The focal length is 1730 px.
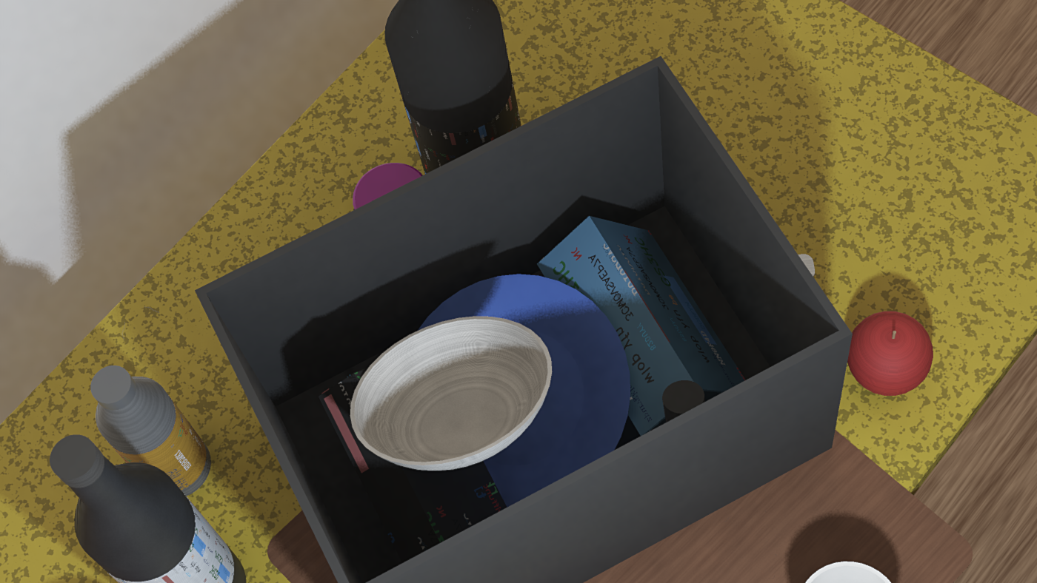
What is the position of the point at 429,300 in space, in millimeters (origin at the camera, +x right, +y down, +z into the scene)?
(-72, 7, 1398)

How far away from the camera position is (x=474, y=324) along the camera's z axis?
1.262m

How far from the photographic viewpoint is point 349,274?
1302 mm

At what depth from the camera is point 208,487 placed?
140.0cm

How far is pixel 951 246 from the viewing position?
142.6 centimetres

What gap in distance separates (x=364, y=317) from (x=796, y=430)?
13.78 inches

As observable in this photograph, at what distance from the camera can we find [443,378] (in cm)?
126.5

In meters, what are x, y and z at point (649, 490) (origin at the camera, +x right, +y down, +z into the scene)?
(0.093, 0.142, 1.228)

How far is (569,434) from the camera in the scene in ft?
4.352

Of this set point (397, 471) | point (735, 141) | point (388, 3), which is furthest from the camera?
point (388, 3)

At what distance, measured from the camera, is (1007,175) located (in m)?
1.449

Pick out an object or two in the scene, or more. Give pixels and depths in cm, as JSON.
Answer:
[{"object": "bowl", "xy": [452, 393], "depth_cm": 125.7}]

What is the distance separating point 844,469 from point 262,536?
0.463 meters

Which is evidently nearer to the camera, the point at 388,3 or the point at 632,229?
the point at 632,229

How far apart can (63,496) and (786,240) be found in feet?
2.063

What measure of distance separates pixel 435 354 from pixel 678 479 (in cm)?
19.9

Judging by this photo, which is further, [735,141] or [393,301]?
[735,141]

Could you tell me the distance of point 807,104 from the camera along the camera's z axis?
149.8cm
